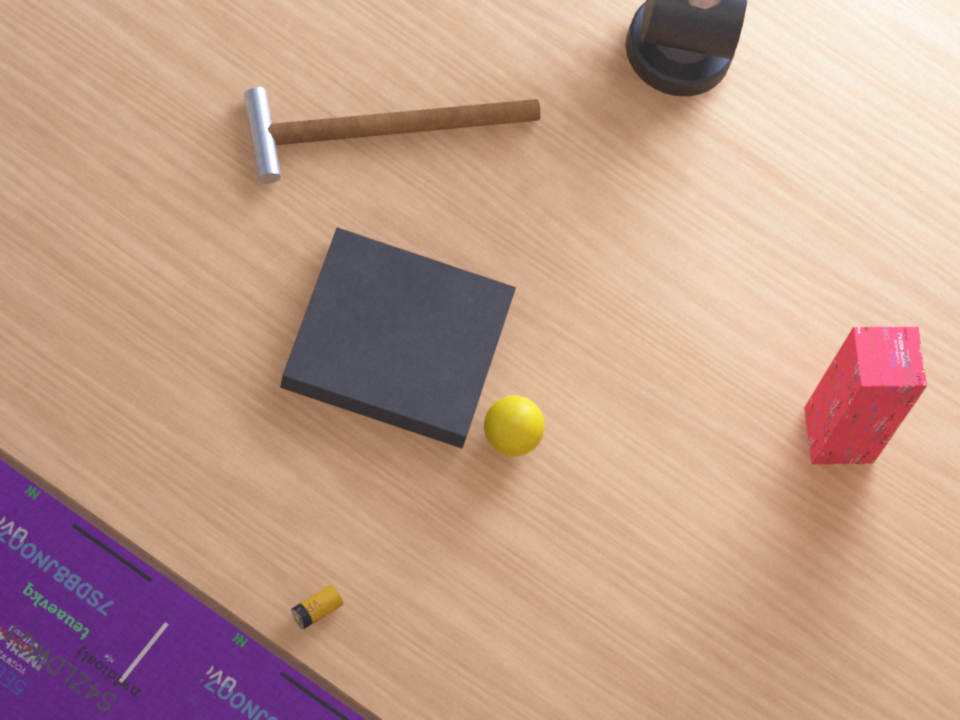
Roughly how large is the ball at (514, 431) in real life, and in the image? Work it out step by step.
Physical size ≈ 6.5 cm
Edge pixels: (514, 396), (514, 456)
Apparent size = 456 − 396 = 60 px
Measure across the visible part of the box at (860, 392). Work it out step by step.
Physical size ≈ 9.9 cm
Edge pixels: (826, 372), (903, 418)
Apparent size = √((903 − 826)² + (418 − 372)²) = 90 px
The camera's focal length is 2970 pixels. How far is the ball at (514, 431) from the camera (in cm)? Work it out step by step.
Depth = focal length × physical size / apparent size = 2970 × 6.5 / 60 = 321.8 cm
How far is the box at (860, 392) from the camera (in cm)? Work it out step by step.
Depth = focal length × physical size / apparent size = 2970 × 9.9 / 90 = 326.7 cm
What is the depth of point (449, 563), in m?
3.21
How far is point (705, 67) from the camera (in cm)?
346.9
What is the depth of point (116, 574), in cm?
388.3
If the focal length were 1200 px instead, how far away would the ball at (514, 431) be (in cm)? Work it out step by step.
Depth = focal length × physical size / apparent size = 1200 × 6.5 / 60 = 130.0 cm
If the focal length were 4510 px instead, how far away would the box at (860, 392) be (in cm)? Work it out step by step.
Depth = focal length × physical size / apparent size = 4510 × 9.9 / 90 = 496.1 cm
